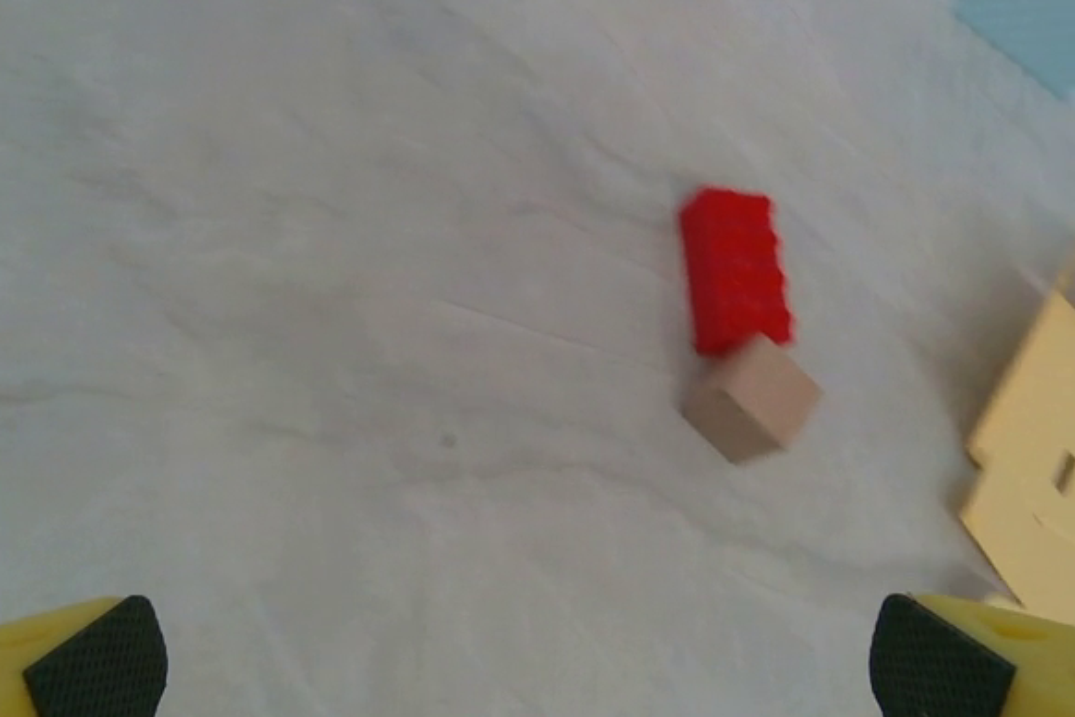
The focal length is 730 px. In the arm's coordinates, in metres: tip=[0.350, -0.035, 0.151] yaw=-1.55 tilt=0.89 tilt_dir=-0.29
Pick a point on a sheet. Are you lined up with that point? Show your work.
Sheet: pixel (1046, 472)
Spot straight below the gripper: (352, 642)
Gap right in the image ~ 0.292 m
Gap up in the image ~ 0.066 m
Image right, in the arm's axes = (cos(yaw), sin(yaw)) = (cos(-1.55), sin(-1.55)) = (0.021, -1.000)
Image up, in the arm's axes = (-sin(yaw), cos(yaw)) = (1.000, 0.021)
Move = gap right * image right + gap up * image up = 0.292 * (0.021, -1.000) + 0.066 * (1.000, 0.021) = (0.072, -0.291) m
New position = tip + move = (0.350, -0.035) + (0.072, -0.291) = (0.422, -0.326) m
Length of the move = sqrt(0.072**2 + (-0.291)**2) = 0.300 m
Lined up (within 0.02 m)? 0.300 >= 0.02, so no
